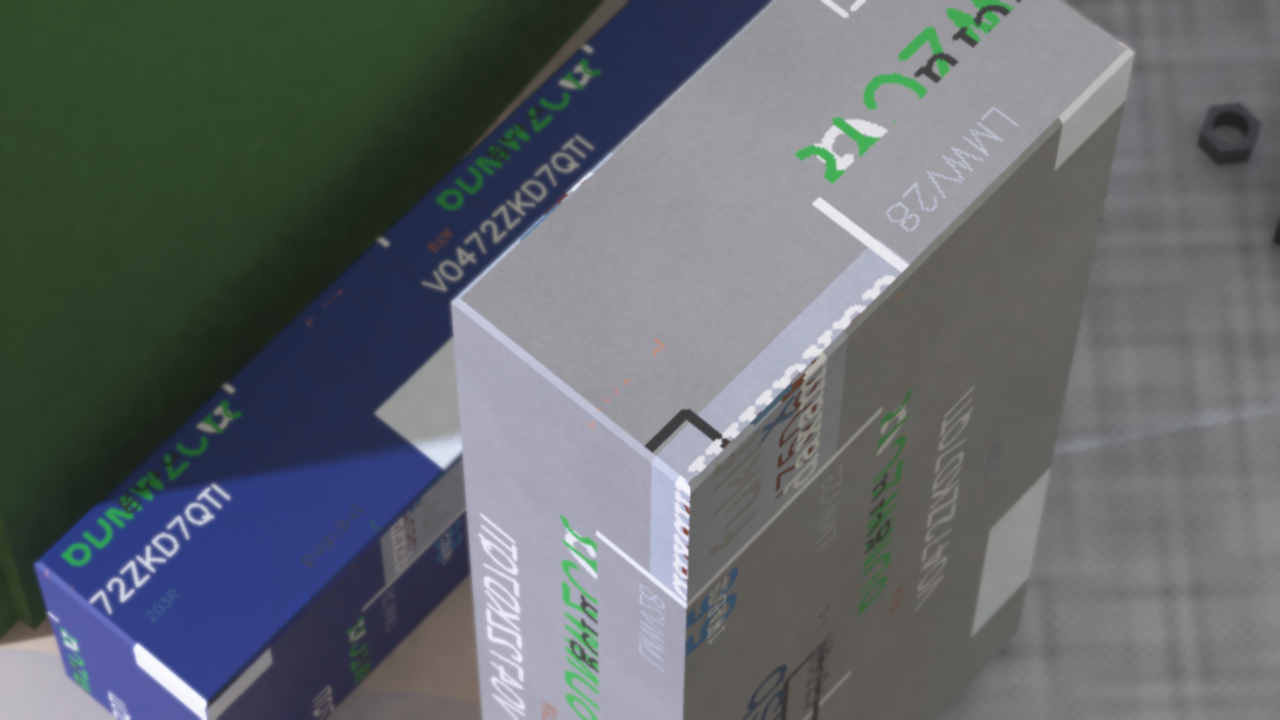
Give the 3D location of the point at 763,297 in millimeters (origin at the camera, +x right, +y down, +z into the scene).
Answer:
(15, -8, 502)

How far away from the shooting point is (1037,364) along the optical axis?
57.9 centimetres

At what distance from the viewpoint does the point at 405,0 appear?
660 millimetres

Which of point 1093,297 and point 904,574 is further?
point 1093,297

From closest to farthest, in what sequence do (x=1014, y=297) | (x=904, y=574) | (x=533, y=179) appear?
1. (x=1014, y=297)
2. (x=904, y=574)
3. (x=533, y=179)

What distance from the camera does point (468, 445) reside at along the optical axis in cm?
53.4

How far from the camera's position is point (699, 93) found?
516 millimetres

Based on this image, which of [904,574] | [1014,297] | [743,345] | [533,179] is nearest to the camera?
[743,345]

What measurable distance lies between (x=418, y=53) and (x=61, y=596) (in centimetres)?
11.1

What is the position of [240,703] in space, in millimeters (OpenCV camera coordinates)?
(-62, 53, 632)

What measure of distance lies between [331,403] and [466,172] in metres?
0.048

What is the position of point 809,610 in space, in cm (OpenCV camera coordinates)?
(2.4, 3.5, 56.5)

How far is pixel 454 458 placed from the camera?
64.2 cm

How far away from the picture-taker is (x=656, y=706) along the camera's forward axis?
0.553m

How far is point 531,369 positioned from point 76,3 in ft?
0.344

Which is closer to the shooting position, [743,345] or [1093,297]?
[743,345]

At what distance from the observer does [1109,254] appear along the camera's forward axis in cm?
71.3

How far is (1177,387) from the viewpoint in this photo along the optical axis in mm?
700

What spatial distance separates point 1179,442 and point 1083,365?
0.85 inches

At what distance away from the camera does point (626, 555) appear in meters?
0.520

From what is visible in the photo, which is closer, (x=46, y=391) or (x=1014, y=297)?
(x=1014, y=297)

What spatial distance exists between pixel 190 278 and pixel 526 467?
0.140 metres

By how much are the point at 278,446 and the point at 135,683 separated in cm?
4.4
